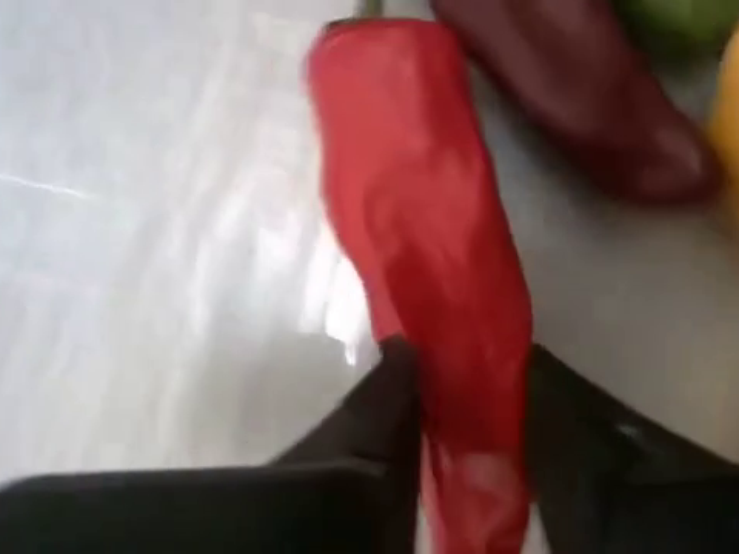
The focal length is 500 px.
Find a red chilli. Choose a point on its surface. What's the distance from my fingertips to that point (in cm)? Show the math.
Where the fingertips would meet: at (471, 368), depth ~ 11.0 cm
Red chilli: at (428, 293), depth ~ 9.6 cm
Forward = object depth - fingertip depth = 9.6 - 11.0 = -1.4 cm
Right of the fingertips ~ -0.9 cm
Down from the fingertips ~ -1.7 cm
Straight-line distance = sqrt(forward**2 + right**2 + down**2) = sqrt((-1.4)**2 + (-0.9)**2 + (-1.7)**2) = 2.4 cm
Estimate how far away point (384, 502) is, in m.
0.054
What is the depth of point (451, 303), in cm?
9.5
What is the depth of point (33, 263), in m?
0.138
